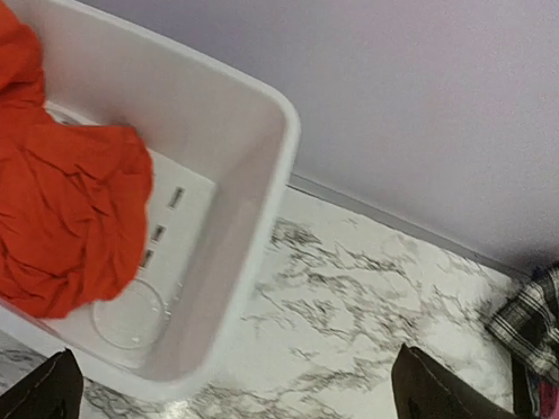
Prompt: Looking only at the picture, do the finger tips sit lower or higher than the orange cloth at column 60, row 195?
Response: Lower

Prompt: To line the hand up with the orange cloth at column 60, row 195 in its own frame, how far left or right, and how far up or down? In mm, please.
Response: Left 168 millimeters and down 68 millimeters

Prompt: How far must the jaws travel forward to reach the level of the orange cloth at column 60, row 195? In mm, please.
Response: 239 millimeters

